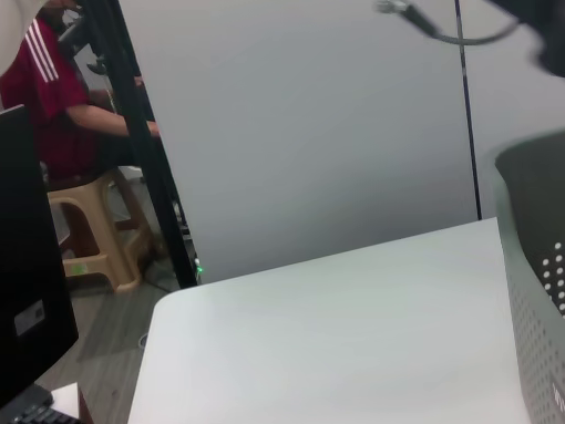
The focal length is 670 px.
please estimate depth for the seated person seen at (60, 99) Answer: 2.17 m
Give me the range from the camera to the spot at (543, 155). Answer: 0.46 m
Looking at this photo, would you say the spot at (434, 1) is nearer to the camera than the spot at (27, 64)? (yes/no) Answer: yes
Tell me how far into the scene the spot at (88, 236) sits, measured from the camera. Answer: 2.57 m
